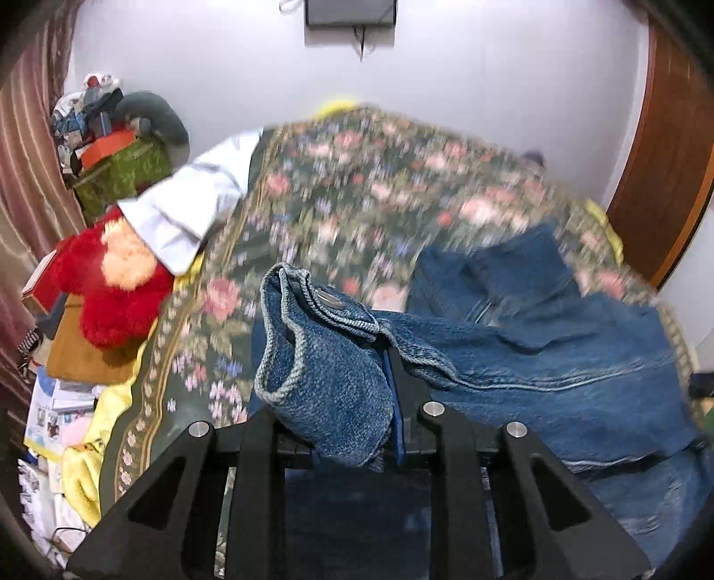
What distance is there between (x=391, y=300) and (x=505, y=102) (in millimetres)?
1513

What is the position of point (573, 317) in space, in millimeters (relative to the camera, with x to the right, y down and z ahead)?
(252, 35, 246)

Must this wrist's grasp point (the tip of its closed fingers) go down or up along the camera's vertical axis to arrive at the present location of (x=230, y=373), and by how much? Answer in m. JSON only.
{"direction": "down", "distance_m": 0.044}

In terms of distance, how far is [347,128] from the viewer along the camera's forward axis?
568 millimetres

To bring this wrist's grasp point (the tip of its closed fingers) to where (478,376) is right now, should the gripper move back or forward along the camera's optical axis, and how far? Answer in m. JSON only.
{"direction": "forward", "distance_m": 0.044}

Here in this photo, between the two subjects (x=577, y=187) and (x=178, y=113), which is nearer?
(x=178, y=113)

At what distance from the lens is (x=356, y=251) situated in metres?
0.346

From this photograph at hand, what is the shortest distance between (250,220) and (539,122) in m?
1.712

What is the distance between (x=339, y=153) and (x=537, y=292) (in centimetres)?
45.2

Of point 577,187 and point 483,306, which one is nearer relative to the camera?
point 483,306

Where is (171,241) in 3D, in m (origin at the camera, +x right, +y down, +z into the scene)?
(-0.307, -0.076, 0.372)

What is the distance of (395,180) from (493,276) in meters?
0.309

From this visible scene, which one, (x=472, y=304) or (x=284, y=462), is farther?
(x=472, y=304)

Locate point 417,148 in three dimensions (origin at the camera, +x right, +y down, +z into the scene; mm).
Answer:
(138, -320, 567)

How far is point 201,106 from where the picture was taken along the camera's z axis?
103.5 centimetres

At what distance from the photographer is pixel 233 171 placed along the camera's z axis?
509 millimetres

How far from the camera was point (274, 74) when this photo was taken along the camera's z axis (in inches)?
38.96

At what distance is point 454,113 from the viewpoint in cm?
118.7

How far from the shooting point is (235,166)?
0.516 meters

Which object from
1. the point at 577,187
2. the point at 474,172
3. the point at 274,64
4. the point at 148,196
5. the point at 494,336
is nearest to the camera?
the point at 494,336

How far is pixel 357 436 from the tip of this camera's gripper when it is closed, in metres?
0.056

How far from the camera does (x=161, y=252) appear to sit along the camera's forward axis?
1.151 feet

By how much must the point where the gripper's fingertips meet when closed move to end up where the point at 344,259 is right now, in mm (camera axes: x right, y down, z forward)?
(-16, -69, 212)

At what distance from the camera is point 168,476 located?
0.045 meters

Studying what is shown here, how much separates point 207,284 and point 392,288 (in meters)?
0.222

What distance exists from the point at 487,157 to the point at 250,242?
56.1 cm

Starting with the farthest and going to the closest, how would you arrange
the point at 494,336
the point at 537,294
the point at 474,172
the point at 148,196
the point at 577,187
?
the point at 577,187 → the point at 474,172 → the point at 148,196 → the point at 537,294 → the point at 494,336
